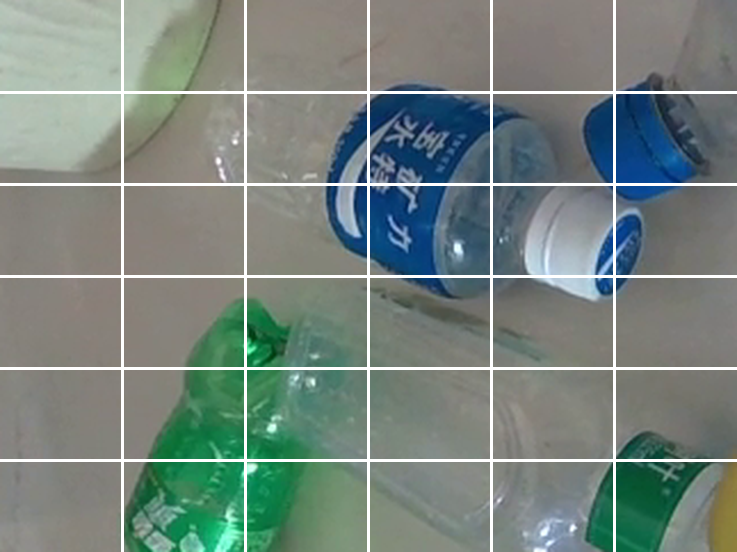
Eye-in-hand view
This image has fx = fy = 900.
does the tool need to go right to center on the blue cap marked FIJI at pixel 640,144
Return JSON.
{"value": true}
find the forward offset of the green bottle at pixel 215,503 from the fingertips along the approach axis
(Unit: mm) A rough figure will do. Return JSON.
{"value_mm": 173}
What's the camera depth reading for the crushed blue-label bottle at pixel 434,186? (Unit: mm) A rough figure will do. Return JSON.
{"value_mm": 263}
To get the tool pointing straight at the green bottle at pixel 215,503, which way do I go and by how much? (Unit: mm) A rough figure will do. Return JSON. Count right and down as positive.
{"right_mm": -19, "down_mm": 188}
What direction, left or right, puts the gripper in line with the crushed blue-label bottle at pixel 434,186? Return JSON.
{"value": "right"}
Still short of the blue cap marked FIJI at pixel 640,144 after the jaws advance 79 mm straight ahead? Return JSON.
{"value": true}
